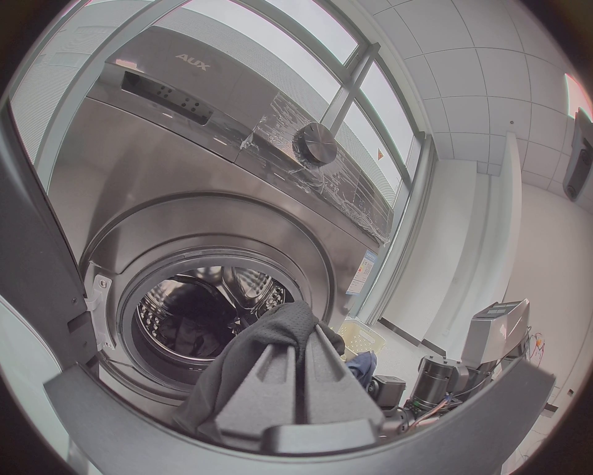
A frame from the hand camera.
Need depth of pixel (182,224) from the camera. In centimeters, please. 15.6 cm, roughly.
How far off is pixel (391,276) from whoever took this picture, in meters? Its depth is about 1.786 m.
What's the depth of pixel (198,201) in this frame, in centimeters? That's 15.8 cm.
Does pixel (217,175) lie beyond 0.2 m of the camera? no
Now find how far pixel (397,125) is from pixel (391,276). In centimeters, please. Looks like 190.5 cm.
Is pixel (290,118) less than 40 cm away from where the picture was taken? yes
